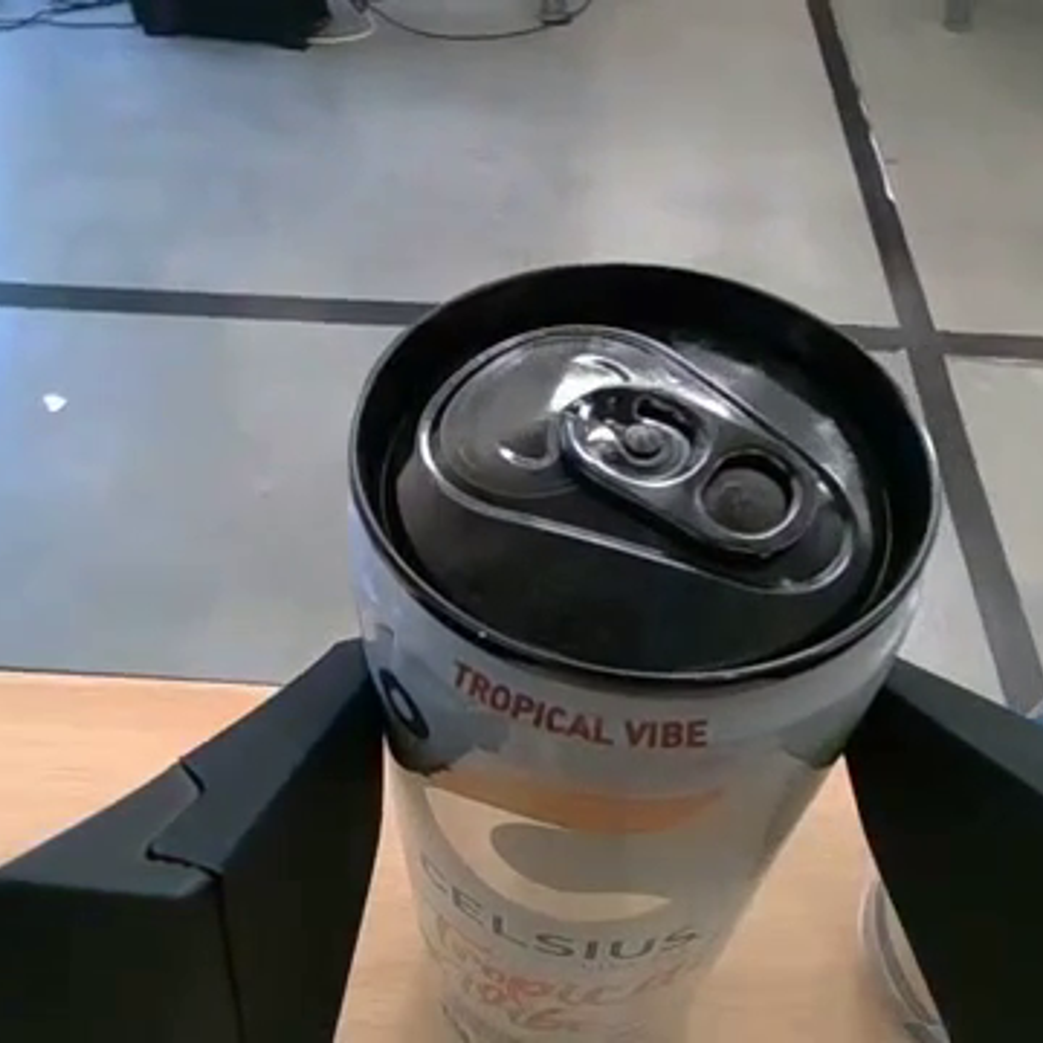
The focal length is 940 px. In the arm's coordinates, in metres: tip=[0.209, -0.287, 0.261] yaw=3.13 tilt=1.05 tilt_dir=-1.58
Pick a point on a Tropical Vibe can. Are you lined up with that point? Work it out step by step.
Tropical Vibe can: at (627, 627)
Where the gripper would land if lowered vertically: (643, 681)
Offset right in the picture ≈ -0.005 m
Offset up in the picture ≈ -0.012 m, after correcting for the viewing angle (in raw pixels, the point is above the landing spot)
Picture right, in the arm's axes = (cos(yaw), sin(yaw)) = (cos(3.13), sin(3.13)) = (-1.000, 0.012)
Picture up, in the arm's axes = (-sin(yaw), cos(yaw)) = (-0.012, -1.000)
Move = offset right × picture right + offset up × picture up = -0.005 × (-1.000, 0.012) + (-0.012) × (-0.012, -1.000) = (0.005, 0.012) m
Target = tip + move = (0.209, -0.287) + (0.005, 0.012) = (0.214, -0.275) m
Distance to move = √(0.005² + 0.012²) = 0.013 m
Lined up (within 0.02 m)? 0.013 < 0.02, so yes
